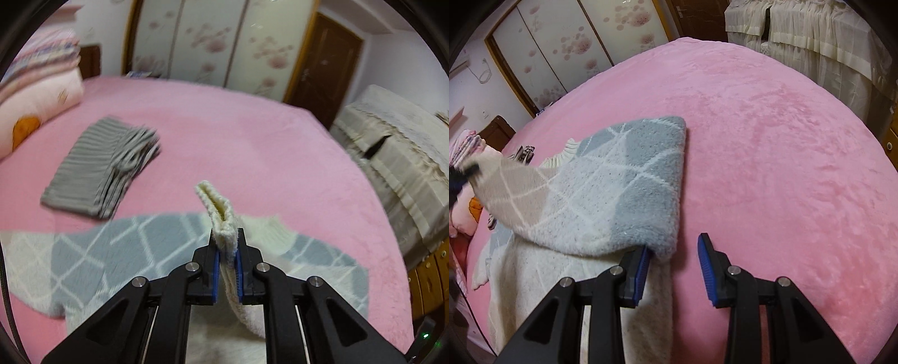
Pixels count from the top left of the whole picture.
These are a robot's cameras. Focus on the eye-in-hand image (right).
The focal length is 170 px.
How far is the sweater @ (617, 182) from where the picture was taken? about 0.164 m
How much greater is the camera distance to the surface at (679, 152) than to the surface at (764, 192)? about 0.034 m
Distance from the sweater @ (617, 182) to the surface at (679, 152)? about 0.067 m
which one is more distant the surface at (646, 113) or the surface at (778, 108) the surface at (646, 113)
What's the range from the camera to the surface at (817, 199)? about 0.102 m
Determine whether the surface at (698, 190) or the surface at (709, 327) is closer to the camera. the surface at (709, 327)
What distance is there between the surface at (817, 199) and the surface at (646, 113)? about 0.255 m
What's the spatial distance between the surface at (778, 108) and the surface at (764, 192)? about 0.136 m
